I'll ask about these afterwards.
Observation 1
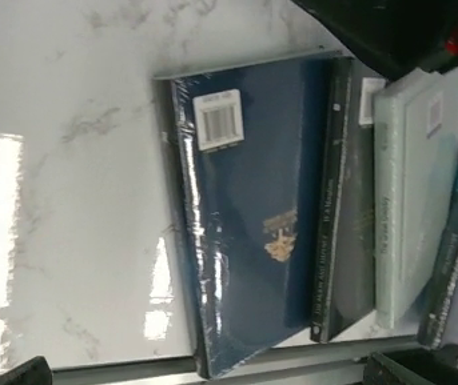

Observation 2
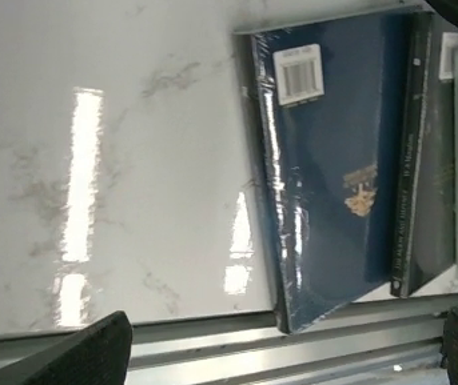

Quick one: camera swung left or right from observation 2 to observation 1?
right

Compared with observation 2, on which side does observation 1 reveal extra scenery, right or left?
right

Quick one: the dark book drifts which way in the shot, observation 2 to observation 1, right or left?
left

